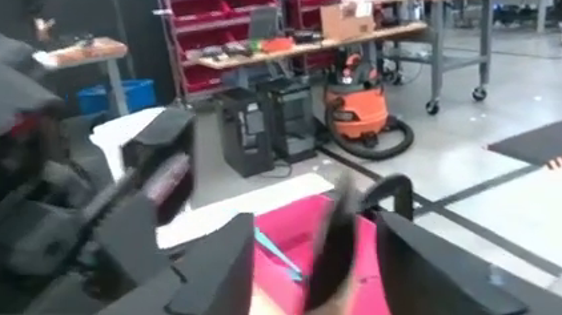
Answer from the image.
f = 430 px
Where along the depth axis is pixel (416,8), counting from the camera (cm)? 338.3 cm
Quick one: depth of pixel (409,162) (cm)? 273.6 cm
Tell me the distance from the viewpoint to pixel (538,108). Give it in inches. 131.9 in
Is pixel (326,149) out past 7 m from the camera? Nope
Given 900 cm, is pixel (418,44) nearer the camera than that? Yep
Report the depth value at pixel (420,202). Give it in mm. 2277 mm
